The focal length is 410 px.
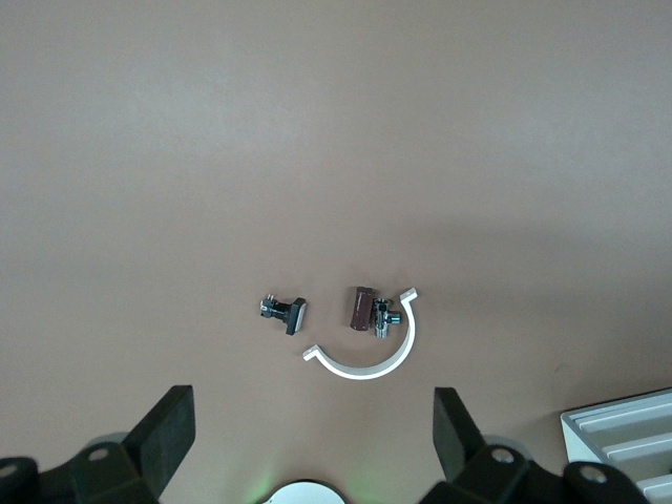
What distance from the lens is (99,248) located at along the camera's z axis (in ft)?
2.01

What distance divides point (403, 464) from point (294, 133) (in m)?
0.56

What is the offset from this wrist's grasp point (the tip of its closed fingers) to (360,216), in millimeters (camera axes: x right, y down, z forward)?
(41, -120, 431)

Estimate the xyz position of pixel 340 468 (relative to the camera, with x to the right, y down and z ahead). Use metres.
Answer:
(0.002, 0.361, 0.689)

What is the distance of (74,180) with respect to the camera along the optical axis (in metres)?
0.59

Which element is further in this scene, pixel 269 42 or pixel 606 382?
pixel 606 382

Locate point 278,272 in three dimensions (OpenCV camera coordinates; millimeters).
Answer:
(-91, 24, 616)

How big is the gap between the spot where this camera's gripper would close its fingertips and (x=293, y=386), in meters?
0.52

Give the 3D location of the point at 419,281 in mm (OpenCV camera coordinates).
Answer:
(121, 38, 615)

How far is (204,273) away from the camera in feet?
2.03

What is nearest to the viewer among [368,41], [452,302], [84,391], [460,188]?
[368,41]

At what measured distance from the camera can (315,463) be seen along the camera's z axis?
2.256 feet

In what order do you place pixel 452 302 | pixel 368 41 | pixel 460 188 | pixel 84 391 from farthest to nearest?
pixel 84 391 > pixel 452 302 > pixel 460 188 > pixel 368 41

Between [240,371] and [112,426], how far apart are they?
9.72 inches

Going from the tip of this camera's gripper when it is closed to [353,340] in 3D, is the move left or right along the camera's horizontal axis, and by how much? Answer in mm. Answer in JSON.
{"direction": "right", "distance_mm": 32}

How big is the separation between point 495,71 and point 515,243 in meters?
0.24

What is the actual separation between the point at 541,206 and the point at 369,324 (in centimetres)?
30.4

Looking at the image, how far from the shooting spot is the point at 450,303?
0.62 m

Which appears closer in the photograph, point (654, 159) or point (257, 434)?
point (654, 159)

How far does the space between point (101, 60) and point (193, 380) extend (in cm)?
49.1

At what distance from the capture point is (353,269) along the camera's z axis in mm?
613

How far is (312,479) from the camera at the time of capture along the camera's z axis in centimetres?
69.4

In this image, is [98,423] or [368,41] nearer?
[368,41]

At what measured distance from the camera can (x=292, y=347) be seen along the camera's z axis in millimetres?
642

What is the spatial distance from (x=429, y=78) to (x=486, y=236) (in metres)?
0.24

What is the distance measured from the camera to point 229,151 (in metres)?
0.58

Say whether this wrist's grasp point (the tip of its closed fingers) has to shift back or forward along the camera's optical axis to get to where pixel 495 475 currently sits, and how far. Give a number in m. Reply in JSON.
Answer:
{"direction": "back", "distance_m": 0.067}
